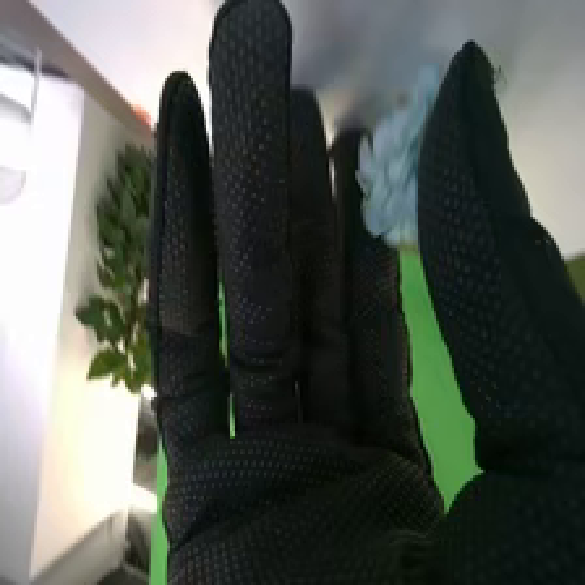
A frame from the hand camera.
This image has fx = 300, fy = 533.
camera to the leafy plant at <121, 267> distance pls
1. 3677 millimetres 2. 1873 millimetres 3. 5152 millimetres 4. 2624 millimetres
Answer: 4
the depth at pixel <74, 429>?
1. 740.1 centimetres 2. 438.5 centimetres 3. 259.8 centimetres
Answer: 3
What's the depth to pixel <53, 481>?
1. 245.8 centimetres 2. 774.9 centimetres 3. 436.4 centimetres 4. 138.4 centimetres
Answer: 1
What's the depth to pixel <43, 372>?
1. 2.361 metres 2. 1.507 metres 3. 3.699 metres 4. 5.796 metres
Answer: 1
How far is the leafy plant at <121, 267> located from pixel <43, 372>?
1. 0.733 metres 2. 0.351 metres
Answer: 1
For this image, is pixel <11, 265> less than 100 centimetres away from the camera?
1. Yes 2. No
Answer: 2
